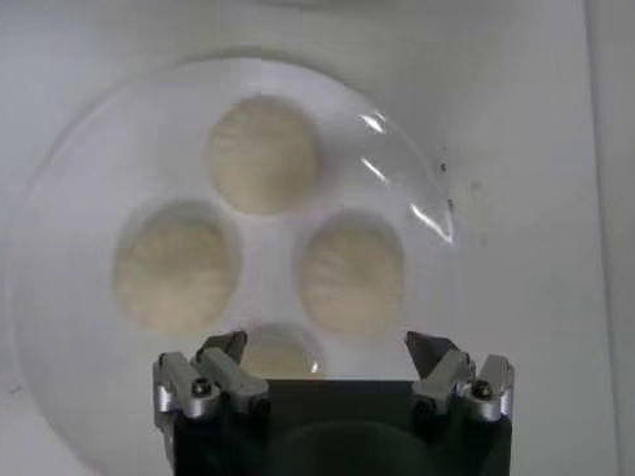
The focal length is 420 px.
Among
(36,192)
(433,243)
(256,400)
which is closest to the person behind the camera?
(256,400)

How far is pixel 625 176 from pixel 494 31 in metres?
0.17

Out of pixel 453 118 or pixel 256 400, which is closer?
pixel 256 400

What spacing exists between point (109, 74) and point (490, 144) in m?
0.29

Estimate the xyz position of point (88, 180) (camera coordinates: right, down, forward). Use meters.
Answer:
(-0.155, -0.039, 0.281)

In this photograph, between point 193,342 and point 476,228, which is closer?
point 193,342

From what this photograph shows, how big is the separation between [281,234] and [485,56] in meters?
0.22

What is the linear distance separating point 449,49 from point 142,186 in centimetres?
26.1

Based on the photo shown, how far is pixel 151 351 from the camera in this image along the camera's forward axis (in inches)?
11.35

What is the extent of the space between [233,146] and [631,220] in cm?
33.6

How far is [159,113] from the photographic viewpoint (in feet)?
0.94

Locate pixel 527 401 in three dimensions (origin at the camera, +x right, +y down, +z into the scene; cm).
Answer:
(16.9, 13.2, 34.2)

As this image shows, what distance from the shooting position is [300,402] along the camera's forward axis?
152mm

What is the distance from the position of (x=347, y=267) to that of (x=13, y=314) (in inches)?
9.00

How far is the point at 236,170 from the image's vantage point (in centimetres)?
30.1

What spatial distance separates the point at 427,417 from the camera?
14.5cm

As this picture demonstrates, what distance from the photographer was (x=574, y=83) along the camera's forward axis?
36.1cm

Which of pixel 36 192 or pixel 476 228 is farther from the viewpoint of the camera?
pixel 476 228

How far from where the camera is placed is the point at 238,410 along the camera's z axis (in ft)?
0.48

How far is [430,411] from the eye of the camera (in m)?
0.14

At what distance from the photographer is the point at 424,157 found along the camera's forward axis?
0.33 meters

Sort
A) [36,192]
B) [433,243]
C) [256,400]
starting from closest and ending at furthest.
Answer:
[256,400], [36,192], [433,243]

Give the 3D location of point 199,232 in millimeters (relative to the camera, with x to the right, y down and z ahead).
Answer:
(-83, -4, 297)
